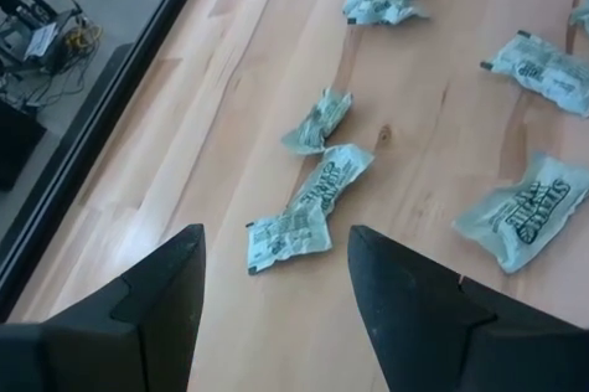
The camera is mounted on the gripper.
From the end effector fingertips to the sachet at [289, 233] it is 12 cm.
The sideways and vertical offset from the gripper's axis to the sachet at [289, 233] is 2 cm to the right and 5 cm down.
